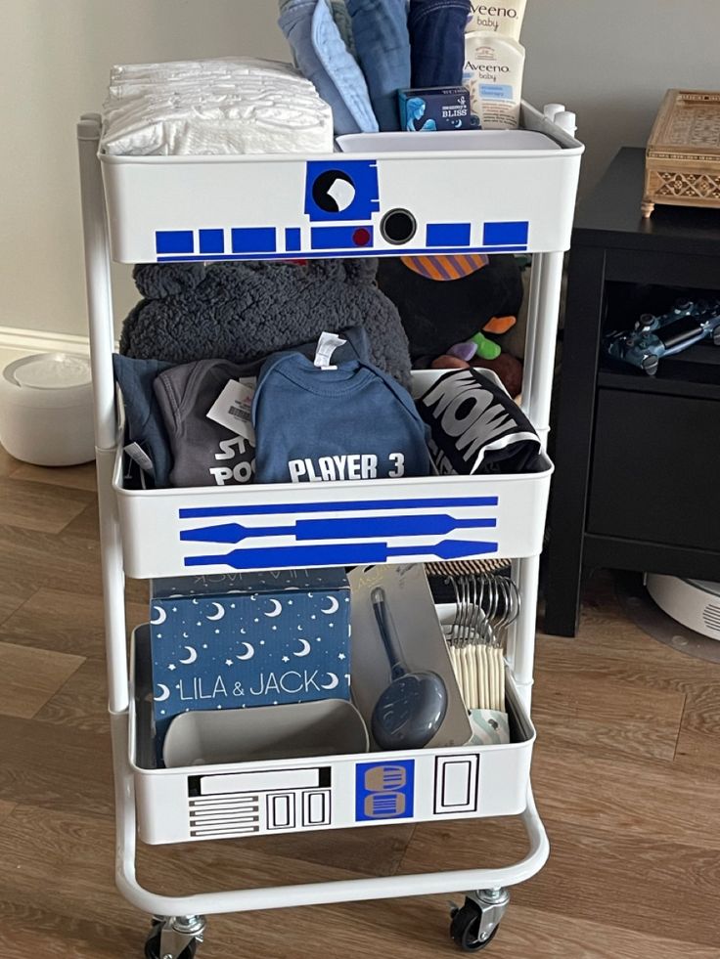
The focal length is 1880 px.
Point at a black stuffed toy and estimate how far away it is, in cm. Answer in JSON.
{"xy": [259, 312], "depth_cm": 180.8}
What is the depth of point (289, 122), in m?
1.62
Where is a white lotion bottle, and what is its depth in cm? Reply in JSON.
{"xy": [494, 79], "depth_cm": 186.7}
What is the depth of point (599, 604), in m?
2.47
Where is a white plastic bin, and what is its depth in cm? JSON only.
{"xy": [362, 222], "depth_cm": 163.5}
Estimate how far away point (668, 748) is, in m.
2.17
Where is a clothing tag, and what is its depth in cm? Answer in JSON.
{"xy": [235, 410], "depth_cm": 172.2}
